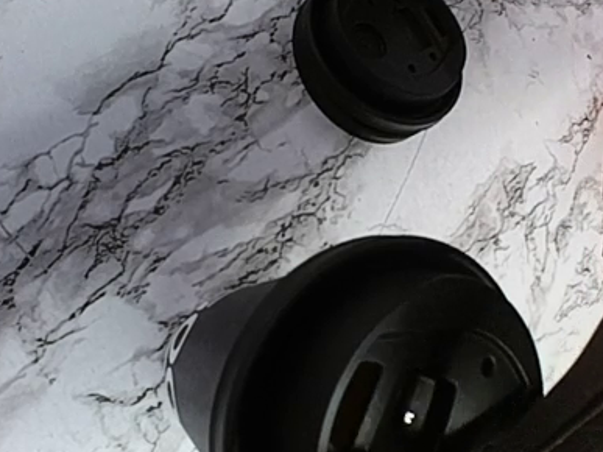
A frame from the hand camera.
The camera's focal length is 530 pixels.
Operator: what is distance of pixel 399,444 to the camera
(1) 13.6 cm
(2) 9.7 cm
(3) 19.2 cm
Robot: 2
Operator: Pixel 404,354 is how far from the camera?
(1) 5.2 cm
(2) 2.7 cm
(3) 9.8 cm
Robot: 3
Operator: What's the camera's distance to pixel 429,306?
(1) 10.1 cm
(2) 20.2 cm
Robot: 1
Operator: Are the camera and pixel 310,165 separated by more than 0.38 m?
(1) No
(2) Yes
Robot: 1
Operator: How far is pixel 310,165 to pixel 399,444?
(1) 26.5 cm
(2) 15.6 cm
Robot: 2
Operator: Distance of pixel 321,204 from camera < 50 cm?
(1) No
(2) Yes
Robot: 2
